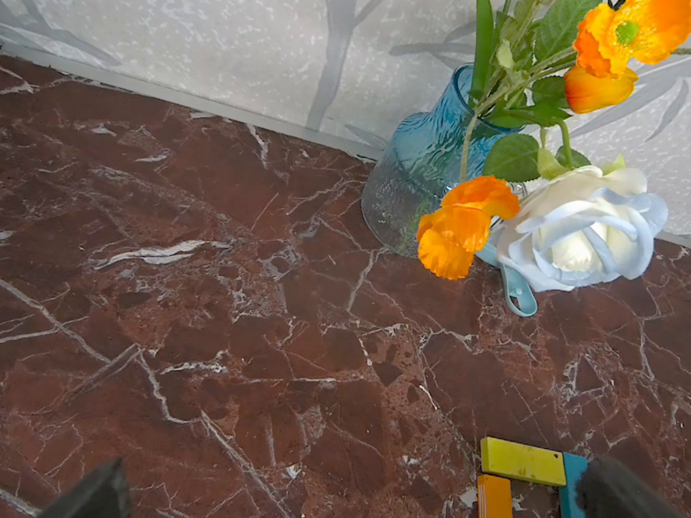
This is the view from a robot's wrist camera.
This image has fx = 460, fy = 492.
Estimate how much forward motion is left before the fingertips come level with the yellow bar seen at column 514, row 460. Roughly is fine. Roughly 24 cm ahead of the tips.
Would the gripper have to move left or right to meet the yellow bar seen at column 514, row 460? My answer: right.
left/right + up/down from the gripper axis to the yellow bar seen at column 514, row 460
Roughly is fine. It's 16 cm right and 31 cm down.
